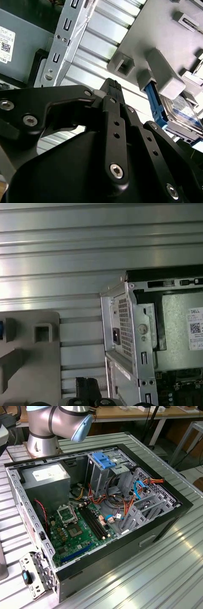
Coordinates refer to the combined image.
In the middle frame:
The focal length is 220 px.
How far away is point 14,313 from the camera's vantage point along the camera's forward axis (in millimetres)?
353

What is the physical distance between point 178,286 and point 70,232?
230 mm

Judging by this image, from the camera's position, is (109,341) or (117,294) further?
(109,341)

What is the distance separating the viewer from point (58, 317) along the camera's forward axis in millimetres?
364

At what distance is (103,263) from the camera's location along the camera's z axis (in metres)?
0.385

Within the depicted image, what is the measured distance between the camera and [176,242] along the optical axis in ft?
1.342

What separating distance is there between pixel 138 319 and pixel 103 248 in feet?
0.699

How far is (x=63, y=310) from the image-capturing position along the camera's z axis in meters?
0.369

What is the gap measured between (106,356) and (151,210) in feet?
0.888

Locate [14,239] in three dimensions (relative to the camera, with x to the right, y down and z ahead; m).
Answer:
(-0.151, -0.114, 0.363)

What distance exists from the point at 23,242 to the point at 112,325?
20.8cm

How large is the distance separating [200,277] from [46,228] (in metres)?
0.265

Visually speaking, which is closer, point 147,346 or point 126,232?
point 147,346

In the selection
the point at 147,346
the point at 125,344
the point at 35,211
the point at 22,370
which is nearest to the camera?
the point at 147,346

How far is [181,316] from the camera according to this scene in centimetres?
23.0

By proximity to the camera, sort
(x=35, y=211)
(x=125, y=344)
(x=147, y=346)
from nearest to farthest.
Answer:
(x=147, y=346)
(x=125, y=344)
(x=35, y=211)

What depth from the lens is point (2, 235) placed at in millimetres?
360

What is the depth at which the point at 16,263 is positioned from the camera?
1.184ft

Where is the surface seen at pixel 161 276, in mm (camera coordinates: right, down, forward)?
(57, -27, 220)

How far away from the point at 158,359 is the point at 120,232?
0.249 meters

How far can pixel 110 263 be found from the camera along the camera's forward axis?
38.7 cm

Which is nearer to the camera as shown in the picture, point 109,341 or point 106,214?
point 109,341

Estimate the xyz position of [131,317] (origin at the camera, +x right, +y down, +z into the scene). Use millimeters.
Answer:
(27, 12, 210)
